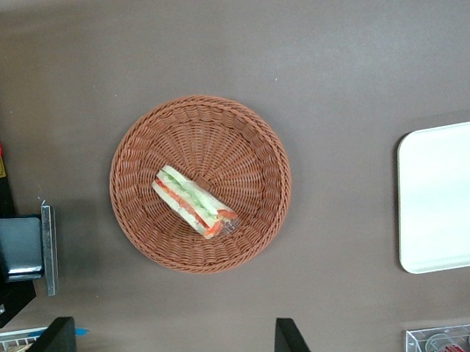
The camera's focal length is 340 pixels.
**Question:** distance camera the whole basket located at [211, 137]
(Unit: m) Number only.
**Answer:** 0.566

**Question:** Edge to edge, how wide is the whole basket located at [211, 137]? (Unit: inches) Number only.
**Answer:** 11.3

